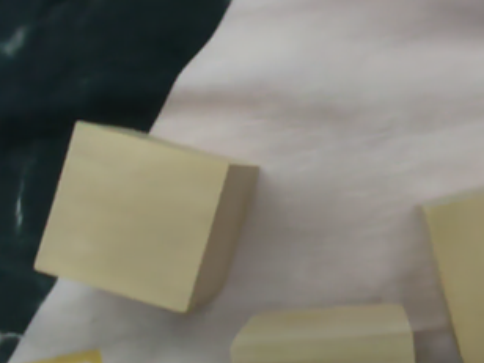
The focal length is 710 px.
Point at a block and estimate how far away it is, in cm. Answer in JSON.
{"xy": [151, 205], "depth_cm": 26.4}
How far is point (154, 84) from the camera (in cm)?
32.1
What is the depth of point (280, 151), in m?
0.317
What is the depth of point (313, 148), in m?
0.316
